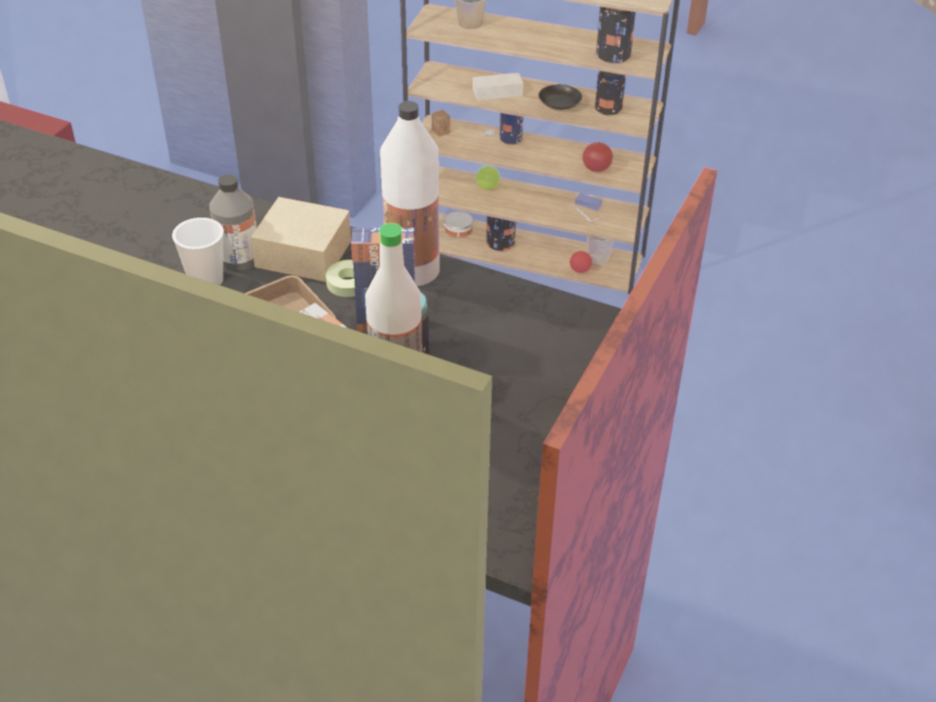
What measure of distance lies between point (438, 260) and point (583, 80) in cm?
236.2

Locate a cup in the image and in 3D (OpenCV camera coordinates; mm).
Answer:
(201, 249), at (-416, -159, 1945)

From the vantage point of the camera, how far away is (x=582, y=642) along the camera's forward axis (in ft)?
6.334

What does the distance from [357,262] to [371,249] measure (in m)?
0.034

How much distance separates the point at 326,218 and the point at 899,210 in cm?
224.5

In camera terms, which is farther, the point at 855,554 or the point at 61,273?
the point at 855,554

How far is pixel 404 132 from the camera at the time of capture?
73.18 inches

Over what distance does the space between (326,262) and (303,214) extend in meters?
0.107

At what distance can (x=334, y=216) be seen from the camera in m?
2.059

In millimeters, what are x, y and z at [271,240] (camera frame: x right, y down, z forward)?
(-317, -178, 2011)

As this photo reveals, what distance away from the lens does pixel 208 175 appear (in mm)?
3799

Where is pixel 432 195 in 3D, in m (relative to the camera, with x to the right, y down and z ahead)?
(-0.055, -0.240, 1.927)

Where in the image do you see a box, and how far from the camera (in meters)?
[301, 239], 2.014 meters

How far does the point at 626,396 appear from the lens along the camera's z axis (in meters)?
1.646

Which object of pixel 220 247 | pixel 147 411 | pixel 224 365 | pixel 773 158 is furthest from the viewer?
pixel 773 158

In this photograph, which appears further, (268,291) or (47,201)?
(47,201)

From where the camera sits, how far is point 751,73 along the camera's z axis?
4.268 m

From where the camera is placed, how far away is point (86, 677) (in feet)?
5.905

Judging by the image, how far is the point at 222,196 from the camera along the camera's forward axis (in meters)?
1.977
